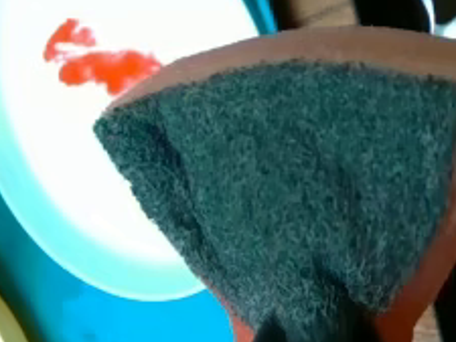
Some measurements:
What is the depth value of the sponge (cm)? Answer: 8.9
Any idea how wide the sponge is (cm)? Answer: 4.0
